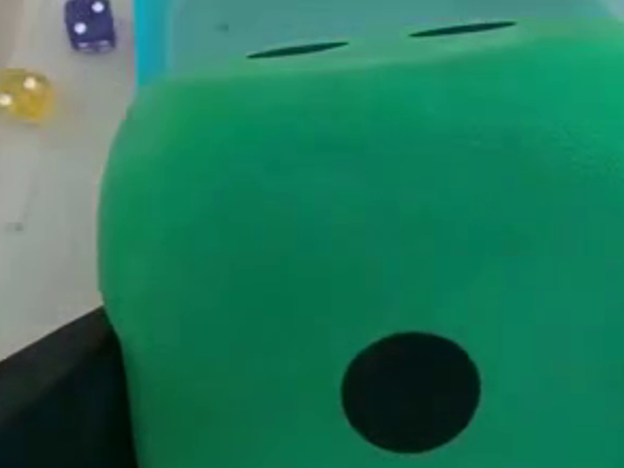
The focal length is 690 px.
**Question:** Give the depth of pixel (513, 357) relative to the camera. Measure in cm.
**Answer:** 7.9 cm.

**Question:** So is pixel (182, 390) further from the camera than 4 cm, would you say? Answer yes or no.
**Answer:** Yes.

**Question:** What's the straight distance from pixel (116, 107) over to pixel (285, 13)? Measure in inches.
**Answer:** 2.6 in.

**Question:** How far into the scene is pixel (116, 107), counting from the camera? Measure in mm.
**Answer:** 223 mm.

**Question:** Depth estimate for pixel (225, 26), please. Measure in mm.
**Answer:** 229 mm.

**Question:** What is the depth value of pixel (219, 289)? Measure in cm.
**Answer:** 7.9 cm.

